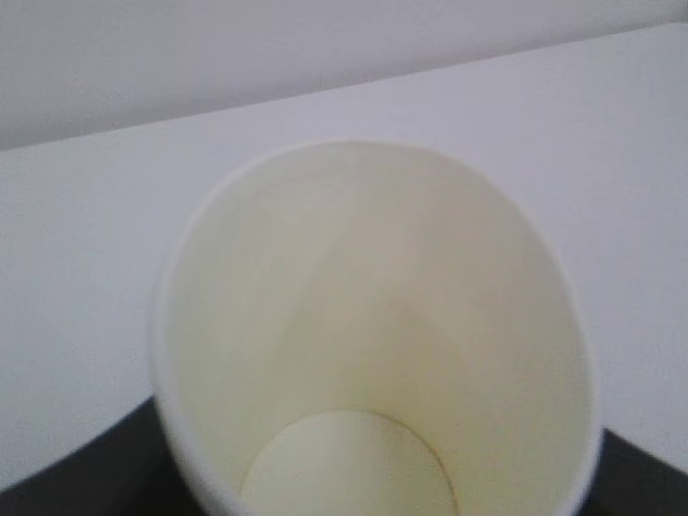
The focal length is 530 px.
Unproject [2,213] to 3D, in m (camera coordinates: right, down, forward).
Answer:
(-0.166, -0.013, 0.259)

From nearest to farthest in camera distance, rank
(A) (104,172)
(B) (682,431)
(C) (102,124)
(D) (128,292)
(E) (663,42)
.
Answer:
1. (B) (682,431)
2. (D) (128,292)
3. (A) (104,172)
4. (C) (102,124)
5. (E) (663,42)

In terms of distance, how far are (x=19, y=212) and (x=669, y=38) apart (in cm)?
56.3

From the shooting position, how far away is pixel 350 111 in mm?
361

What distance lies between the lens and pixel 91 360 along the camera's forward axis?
0.196 meters

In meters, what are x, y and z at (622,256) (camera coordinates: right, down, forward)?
(0.134, 0.008, 0.256)

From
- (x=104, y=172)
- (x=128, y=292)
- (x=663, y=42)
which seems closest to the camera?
(x=128, y=292)

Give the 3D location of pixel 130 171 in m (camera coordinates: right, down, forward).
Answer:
(-0.117, -0.038, 0.292)

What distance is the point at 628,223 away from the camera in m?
0.277

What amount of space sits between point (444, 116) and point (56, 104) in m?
0.247

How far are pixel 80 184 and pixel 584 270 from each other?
25.6 centimetres

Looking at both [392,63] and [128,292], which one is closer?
[128,292]

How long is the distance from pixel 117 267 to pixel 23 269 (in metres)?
0.039

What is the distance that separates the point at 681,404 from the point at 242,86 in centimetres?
31.8

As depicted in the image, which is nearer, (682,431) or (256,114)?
(682,431)

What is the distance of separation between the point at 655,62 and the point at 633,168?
0.198 metres

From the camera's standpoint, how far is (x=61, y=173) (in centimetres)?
28.7

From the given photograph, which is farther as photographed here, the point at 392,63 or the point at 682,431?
the point at 392,63

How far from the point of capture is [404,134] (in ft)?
1.109

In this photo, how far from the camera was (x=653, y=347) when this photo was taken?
213mm

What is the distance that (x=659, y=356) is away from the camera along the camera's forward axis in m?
0.210

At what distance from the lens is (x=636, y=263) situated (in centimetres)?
25.2

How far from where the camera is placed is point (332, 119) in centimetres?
35.0
